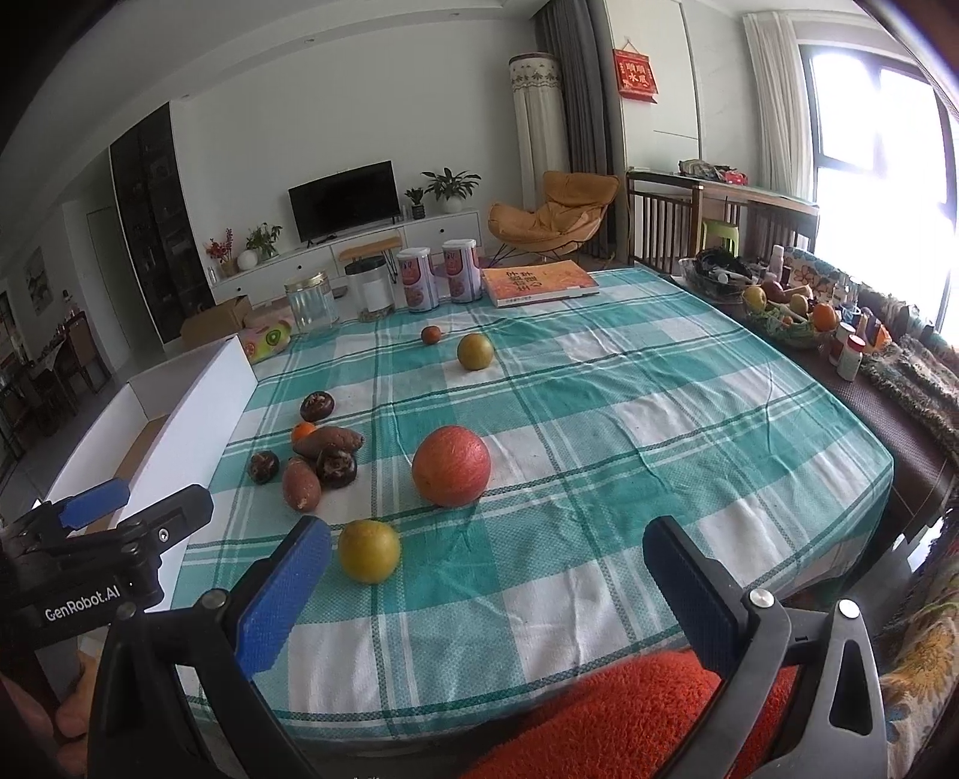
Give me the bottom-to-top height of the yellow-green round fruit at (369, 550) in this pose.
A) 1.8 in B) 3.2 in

A

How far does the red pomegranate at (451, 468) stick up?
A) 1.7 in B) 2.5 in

B

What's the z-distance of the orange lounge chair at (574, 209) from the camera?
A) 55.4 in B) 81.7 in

B

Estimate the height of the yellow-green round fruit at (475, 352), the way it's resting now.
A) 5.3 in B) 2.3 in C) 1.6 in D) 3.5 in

C

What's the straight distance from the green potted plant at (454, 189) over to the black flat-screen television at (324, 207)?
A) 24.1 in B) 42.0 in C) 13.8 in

B

